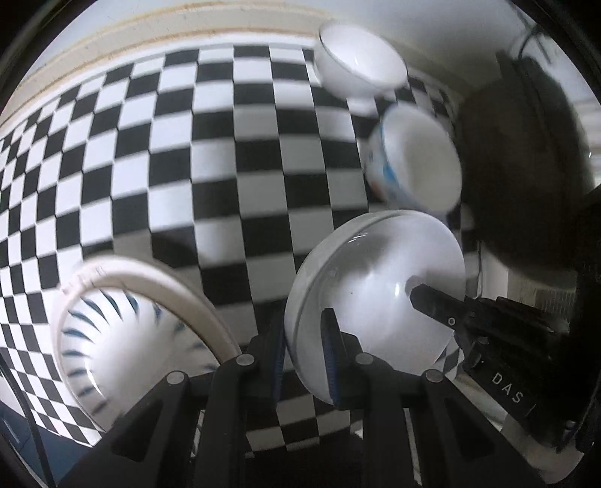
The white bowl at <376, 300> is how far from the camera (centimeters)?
17.1
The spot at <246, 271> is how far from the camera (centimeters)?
21.4
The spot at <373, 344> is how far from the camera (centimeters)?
16.7
